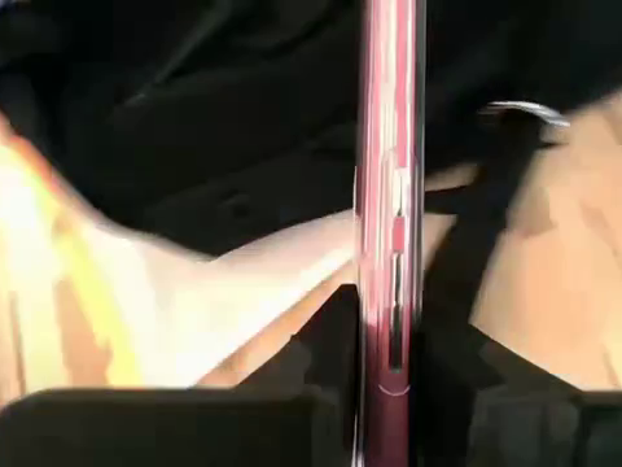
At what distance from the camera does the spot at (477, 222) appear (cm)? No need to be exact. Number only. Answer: 21
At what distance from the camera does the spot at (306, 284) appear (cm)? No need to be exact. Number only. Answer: 25
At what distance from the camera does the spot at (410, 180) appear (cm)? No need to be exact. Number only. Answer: 8
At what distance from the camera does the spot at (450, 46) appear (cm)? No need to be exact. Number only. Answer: 21
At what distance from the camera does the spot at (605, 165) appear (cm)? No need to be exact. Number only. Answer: 19
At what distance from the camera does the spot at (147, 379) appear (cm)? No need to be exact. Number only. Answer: 30
